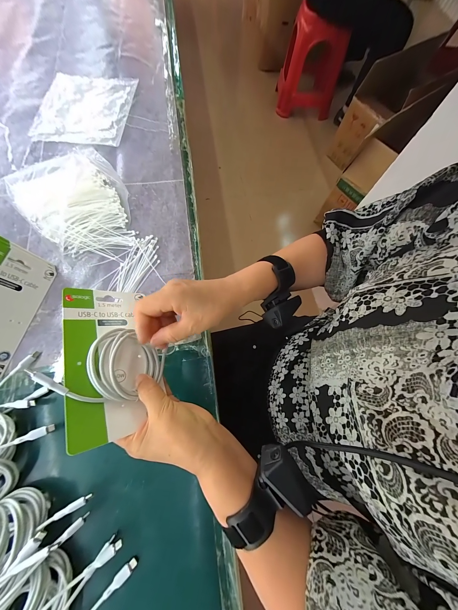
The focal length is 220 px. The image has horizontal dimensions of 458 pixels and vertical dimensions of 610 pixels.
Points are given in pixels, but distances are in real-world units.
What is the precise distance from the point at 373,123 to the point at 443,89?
0.288 m

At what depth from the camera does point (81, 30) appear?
2.033 feet

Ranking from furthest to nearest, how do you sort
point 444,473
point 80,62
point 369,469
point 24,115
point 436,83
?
point 436,83 > point 80,62 > point 24,115 > point 369,469 > point 444,473

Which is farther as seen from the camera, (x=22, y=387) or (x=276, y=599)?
(x=22, y=387)

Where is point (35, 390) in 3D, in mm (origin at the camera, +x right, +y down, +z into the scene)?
(-284, 125, 318)

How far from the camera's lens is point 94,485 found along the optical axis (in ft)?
1.005

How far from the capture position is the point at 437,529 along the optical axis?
13.9 centimetres

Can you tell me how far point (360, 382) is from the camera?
216 mm

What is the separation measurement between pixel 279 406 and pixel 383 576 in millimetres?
209

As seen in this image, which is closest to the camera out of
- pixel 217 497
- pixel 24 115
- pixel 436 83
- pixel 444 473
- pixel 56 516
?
pixel 444 473

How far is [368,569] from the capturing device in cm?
18.1

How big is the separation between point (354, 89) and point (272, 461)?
7.092ft

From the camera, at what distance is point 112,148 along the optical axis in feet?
1.514

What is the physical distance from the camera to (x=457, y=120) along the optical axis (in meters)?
0.519

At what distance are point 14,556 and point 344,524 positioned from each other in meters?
0.355

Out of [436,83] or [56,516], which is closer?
[56,516]

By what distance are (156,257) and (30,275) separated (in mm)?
194

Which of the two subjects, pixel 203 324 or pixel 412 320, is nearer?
pixel 412 320

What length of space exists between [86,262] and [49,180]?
0.596 feet

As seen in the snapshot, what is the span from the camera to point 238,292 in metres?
0.258

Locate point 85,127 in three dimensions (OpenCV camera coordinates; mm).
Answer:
(-317, -392, 478)

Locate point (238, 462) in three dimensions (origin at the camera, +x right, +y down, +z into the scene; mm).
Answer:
(11, 167, 230)

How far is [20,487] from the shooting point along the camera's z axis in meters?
0.279
